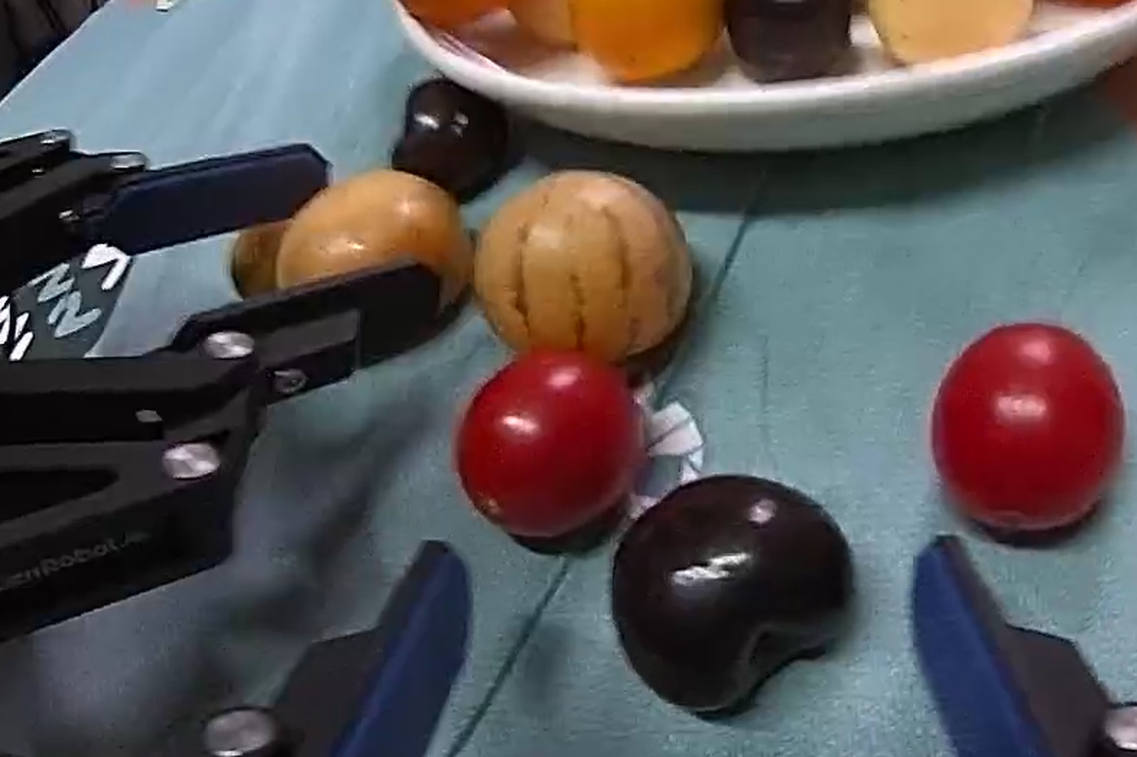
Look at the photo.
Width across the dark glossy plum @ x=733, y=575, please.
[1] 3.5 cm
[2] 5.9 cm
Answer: [1]
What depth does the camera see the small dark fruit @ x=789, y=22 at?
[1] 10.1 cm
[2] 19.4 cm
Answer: [2]
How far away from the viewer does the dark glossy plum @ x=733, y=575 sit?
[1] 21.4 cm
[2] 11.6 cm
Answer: [2]
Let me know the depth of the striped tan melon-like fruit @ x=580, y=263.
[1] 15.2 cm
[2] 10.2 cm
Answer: [1]
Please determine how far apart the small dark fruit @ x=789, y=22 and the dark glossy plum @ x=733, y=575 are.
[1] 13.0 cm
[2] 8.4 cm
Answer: [1]
